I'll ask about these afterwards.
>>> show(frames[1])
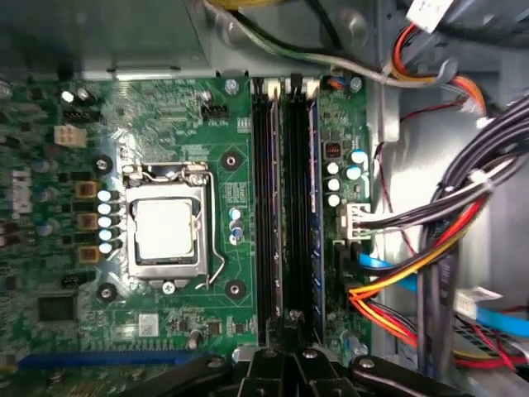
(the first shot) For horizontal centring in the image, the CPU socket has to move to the right.
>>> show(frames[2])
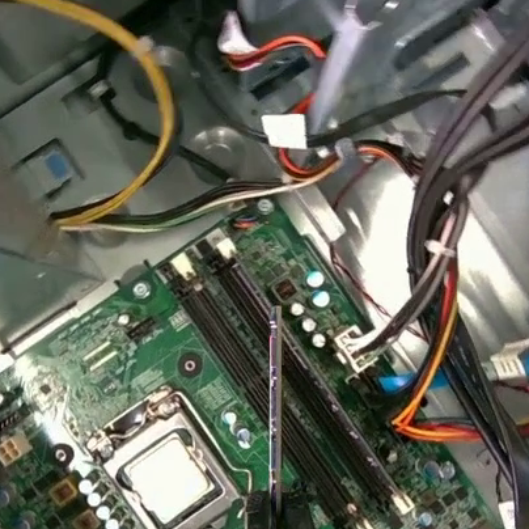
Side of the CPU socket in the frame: left.
